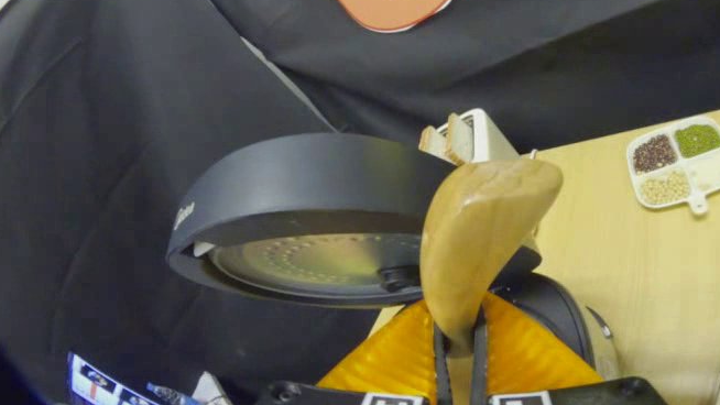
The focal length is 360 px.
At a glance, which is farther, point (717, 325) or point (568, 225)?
point (568, 225)

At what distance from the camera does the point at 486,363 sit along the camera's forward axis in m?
0.091

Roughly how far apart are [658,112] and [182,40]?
3.672 ft

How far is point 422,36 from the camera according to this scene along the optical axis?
0.661m

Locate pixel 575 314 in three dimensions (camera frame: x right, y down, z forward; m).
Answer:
(0.155, 0.104, 0.224)

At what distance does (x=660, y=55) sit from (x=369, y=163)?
66.3 cm

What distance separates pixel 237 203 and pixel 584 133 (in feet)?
2.442

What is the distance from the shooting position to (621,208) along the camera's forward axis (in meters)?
0.418

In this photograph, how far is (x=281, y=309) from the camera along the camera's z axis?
3.837 ft

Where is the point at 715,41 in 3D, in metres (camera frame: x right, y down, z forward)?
(0.613, -0.315, 0.326)

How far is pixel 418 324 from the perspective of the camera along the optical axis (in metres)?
0.123

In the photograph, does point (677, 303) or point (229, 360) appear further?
point (229, 360)

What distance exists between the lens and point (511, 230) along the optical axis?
0.296 ft

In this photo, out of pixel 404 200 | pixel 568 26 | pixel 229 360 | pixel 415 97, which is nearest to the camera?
pixel 404 200

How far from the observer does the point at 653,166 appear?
39.5cm

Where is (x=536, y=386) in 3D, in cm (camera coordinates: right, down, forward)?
(4.2, 5.8, 7.5)

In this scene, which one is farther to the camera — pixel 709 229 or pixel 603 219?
pixel 603 219

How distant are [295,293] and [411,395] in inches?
9.23

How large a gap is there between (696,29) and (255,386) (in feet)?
5.118

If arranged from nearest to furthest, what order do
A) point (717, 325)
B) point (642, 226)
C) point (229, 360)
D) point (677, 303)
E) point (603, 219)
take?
point (717, 325) < point (677, 303) < point (642, 226) < point (603, 219) < point (229, 360)

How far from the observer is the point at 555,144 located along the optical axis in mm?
697

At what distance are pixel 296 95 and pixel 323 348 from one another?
3.129 feet

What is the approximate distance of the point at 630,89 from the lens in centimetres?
50.9
